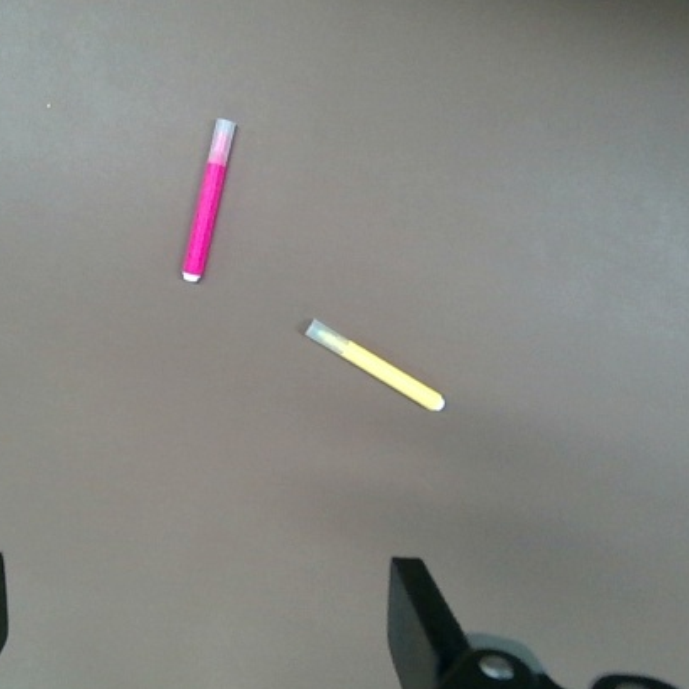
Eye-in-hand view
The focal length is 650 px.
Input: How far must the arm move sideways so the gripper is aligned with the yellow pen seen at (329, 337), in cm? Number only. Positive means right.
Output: +8.3
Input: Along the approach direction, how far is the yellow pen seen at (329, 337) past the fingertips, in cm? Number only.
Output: 39.1
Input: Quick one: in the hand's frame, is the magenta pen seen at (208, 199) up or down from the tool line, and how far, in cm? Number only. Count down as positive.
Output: -12.8
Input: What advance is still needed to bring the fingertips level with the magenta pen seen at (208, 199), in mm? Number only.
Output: 389
